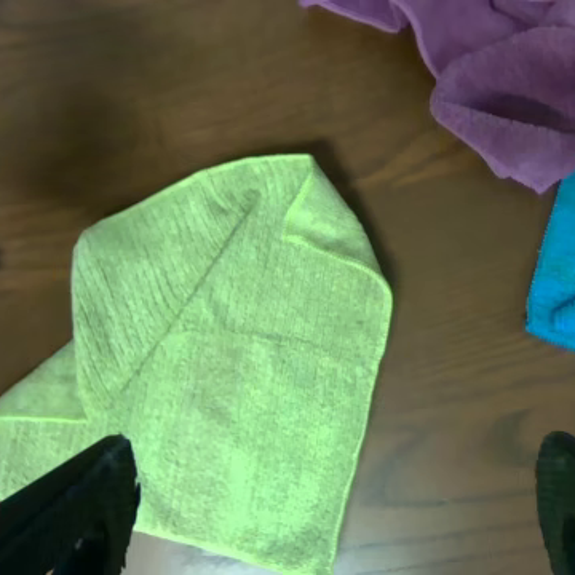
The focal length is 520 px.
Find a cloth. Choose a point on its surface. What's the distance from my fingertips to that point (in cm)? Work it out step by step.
Where the fingertips would meet: pixel (327, 475), depth ≈ 9.5 cm
Cloth: pixel (218, 361), depth ≈ 38.8 cm
Forward = object depth − fingertip depth = 38.8 − 9.5 = 29.3 cm
Right of the fingertips ≈ -8.3 cm
Down from the fingertips ≈ 2.2 cm
Total distance = √(forward² + right² + down²) = √(29.3² + (-8.3)² + 2.2²) = 30.5 cm
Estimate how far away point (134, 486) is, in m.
0.095
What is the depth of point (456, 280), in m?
0.377
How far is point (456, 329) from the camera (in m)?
0.373
